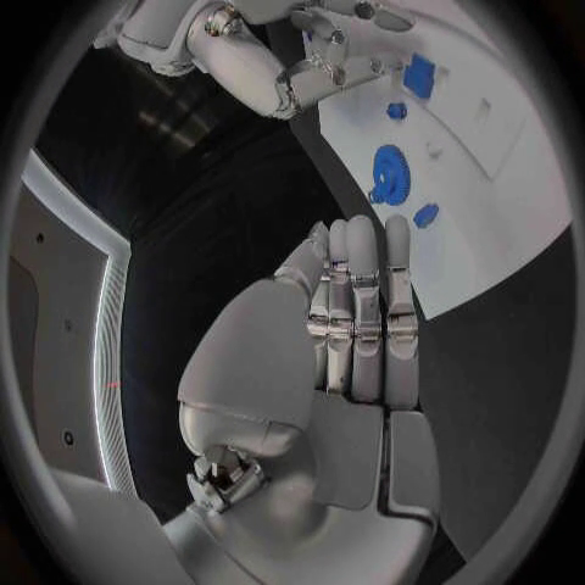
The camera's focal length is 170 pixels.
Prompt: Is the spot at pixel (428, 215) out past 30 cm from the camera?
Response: no

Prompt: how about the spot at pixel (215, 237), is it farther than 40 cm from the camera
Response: yes

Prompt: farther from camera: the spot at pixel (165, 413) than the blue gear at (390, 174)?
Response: yes

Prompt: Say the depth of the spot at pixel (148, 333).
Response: 77.4 cm

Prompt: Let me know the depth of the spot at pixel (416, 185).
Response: 13.4 cm

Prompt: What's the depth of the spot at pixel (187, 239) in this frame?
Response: 97.2 cm

